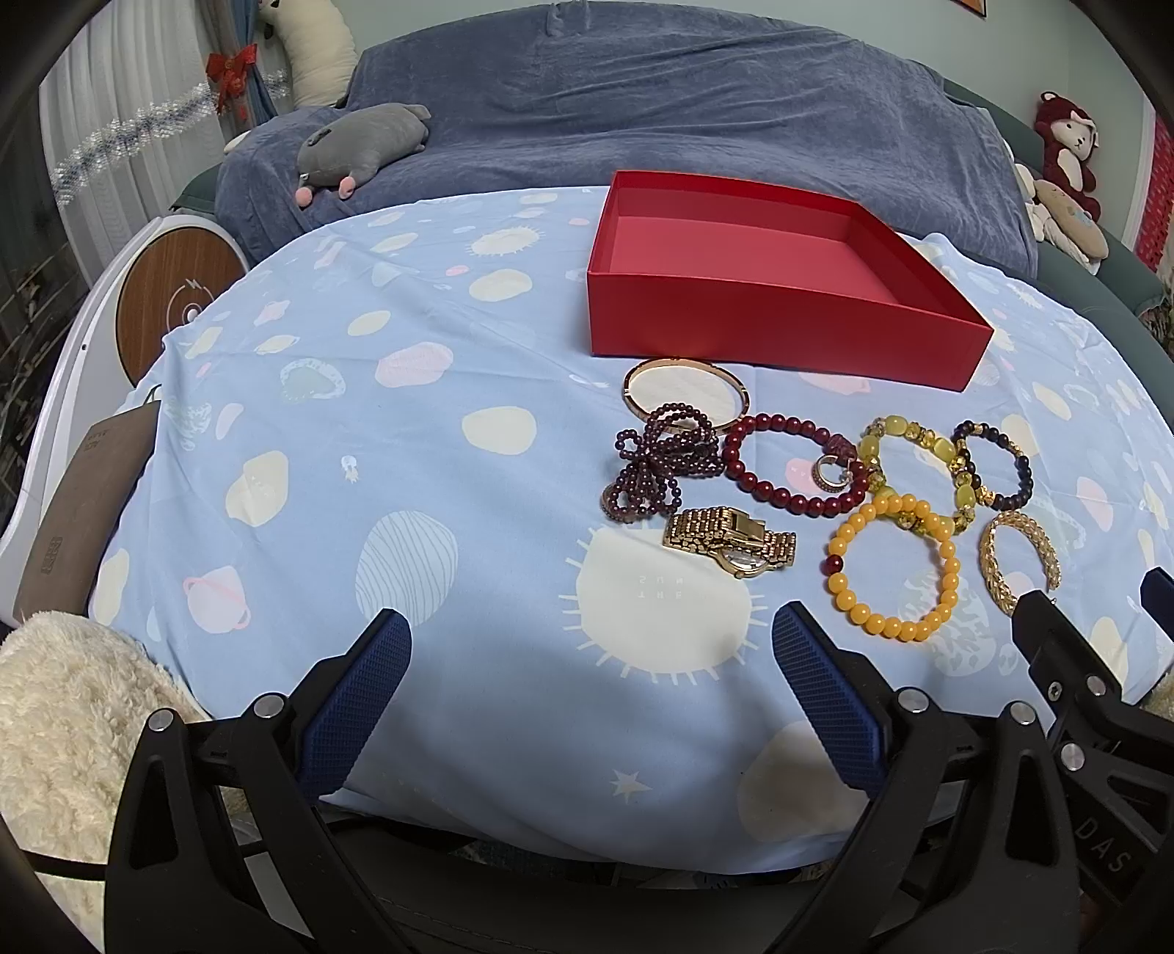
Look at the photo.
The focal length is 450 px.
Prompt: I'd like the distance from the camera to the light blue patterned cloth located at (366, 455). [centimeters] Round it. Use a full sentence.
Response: From the viewpoint of this photo, the light blue patterned cloth located at (366, 455) is 19 cm away.

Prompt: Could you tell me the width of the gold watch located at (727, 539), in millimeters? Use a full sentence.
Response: The gold watch located at (727, 539) is approximately 21 mm in width.

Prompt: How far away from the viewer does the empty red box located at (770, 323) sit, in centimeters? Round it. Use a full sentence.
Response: The depth of the empty red box located at (770, 323) is 20 cm.

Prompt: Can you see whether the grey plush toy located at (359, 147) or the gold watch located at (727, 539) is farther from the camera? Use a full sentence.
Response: Between the grey plush toy located at (359, 147) and the gold watch located at (727, 539), the greater distance from the camera belongs to the grey plush toy.

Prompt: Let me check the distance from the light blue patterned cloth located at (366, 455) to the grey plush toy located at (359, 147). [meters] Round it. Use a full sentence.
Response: The Euclidean distance from the light blue patterned cloth located at (366, 455) to the grey plush toy located at (359, 147) measures 1.09 m.

